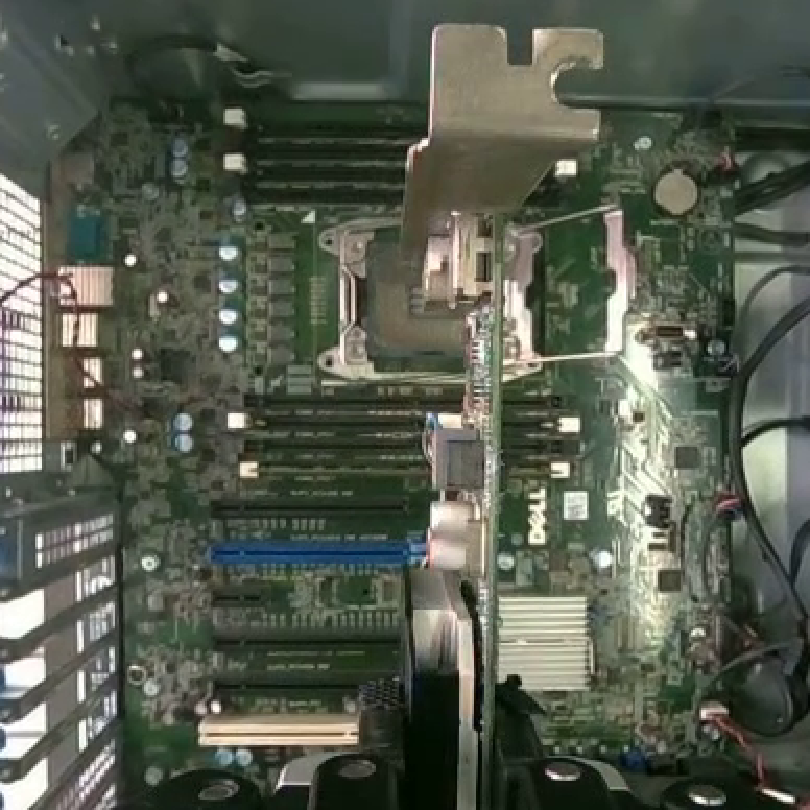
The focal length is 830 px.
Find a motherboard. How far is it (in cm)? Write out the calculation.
Pixel: (276, 385)
Endpoints: (84, 447), (720, 427)
Apparent size = sqrt((720 - 84)^2 + (447 - 427)^2) = 636 px
True size ≈ 29.3 cm
Distance from the camera = focal length * true size / apparent size = 830 * 29.3 / 636 = 38.2 cm
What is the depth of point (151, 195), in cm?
37.3
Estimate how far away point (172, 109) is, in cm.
37.4
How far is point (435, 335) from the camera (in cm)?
37.8
